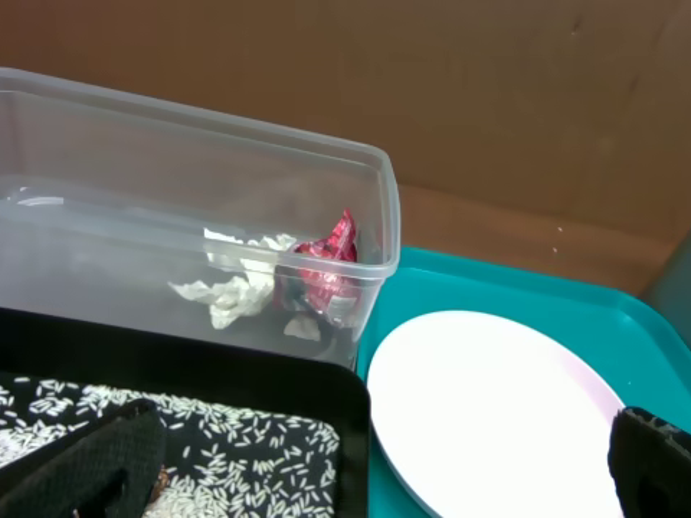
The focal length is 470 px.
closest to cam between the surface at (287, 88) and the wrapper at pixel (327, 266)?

The wrapper at pixel (327, 266).

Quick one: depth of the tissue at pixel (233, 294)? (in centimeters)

Approximately 27.5 centimeters.

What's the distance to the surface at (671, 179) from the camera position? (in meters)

Approximately 0.592 meters.

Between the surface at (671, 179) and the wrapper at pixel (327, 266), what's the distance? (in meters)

Approximately 0.578 meters.

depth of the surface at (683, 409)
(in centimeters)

Approximately 35.2 centimeters.

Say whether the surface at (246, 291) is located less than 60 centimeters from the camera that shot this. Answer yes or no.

Yes.

